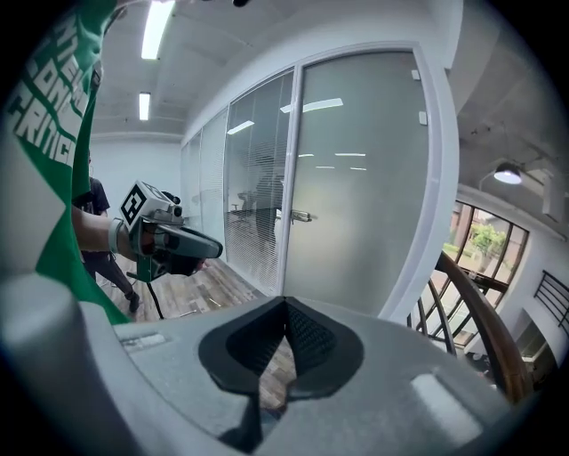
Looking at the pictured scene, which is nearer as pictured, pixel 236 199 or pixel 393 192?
pixel 393 192

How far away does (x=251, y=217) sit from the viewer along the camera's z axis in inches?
56.58

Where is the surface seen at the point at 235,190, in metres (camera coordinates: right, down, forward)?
(-0.603, -0.461, 1.551)

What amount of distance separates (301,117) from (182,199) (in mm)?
4315

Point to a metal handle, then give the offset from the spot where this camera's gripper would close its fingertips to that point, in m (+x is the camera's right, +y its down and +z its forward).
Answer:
(300, 215), offset (0.136, -0.150, 0.958)

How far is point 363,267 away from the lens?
2.661 feet

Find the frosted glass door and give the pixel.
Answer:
[364, 177]

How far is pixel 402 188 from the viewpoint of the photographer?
59.6cm

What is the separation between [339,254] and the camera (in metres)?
0.915

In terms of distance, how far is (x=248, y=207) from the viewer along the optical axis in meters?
1.434

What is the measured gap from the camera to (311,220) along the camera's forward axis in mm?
1016

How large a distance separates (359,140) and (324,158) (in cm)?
26.0

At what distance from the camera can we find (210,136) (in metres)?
1.832

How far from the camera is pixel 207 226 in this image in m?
2.370

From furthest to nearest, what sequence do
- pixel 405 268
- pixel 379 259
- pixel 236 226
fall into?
pixel 236 226 → pixel 379 259 → pixel 405 268

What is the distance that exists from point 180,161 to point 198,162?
82.44 inches

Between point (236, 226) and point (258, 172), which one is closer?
point (258, 172)

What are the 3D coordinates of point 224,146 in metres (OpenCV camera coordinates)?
(-0.809, -1.096, 1.563)

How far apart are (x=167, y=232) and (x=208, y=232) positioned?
8.447ft
